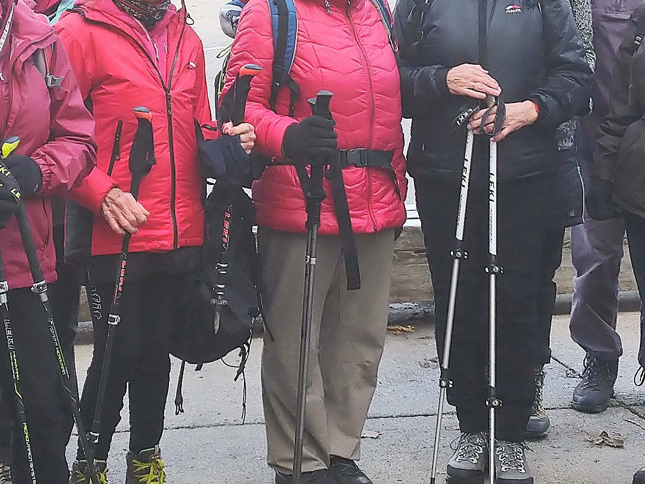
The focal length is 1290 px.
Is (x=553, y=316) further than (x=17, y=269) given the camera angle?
Yes

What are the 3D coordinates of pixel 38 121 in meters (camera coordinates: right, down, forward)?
(-0.82, -0.35, 3.67)

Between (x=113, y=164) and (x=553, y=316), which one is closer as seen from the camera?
(x=113, y=164)

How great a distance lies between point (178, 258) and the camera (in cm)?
412

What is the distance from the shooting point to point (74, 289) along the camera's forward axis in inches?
174

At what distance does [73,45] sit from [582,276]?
254 centimetres

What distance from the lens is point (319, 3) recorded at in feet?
14.1

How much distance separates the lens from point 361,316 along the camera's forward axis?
14.8 feet

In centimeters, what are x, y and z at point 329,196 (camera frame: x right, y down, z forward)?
(2, -15, 430)

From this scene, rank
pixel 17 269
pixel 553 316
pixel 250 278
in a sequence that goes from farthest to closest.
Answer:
pixel 553 316, pixel 250 278, pixel 17 269

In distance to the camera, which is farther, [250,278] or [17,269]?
[250,278]

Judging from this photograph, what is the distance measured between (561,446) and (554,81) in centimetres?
146

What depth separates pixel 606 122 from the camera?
4.66m

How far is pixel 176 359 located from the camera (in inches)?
224

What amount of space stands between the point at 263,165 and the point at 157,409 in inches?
34.9

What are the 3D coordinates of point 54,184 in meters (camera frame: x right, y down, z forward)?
(-0.77, -0.16, 3.67)

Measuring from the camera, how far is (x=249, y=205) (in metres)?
4.29

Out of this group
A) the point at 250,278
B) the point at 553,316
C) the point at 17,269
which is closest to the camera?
the point at 17,269

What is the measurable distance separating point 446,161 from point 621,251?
135 cm

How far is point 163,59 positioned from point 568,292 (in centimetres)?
342

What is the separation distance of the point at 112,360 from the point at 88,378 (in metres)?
0.19

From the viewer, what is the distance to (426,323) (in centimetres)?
655

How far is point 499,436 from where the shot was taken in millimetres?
4698
